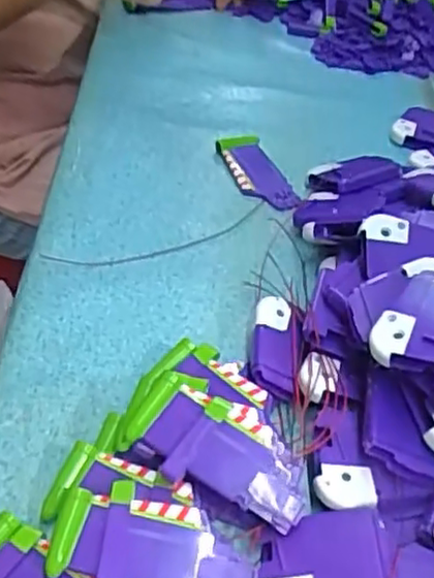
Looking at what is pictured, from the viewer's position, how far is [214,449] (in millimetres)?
337

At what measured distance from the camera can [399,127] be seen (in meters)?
0.589

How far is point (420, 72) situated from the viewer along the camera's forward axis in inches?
27.42

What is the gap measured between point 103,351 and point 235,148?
0.232 m

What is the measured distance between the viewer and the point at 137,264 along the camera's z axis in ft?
1.563

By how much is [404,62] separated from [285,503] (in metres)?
0.514

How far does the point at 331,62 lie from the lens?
0.699 m

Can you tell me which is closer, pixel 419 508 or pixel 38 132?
pixel 419 508

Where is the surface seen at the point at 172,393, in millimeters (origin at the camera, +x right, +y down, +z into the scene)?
(-22, 51, 349)

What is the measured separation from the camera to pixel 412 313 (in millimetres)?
351

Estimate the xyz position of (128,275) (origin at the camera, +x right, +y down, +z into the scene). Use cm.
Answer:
(-5.8, -0.9, 46.9)

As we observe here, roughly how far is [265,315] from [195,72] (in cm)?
35.3

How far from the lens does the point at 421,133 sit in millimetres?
594

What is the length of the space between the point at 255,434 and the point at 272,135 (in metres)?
0.317

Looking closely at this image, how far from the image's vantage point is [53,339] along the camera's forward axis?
425 mm

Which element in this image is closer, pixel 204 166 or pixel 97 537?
pixel 97 537

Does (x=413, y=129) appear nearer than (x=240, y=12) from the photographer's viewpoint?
Yes

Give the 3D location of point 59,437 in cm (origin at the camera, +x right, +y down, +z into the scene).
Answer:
(-8.2, 7.7, 37.8)

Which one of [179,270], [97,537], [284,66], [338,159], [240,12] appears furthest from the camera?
[240,12]

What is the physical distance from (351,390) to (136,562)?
0.137 meters

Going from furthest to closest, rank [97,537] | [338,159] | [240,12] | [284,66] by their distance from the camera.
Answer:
[240,12] > [284,66] > [338,159] > [97,537]

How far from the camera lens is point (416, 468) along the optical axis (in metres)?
0.337

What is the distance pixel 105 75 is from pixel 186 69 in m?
0.079
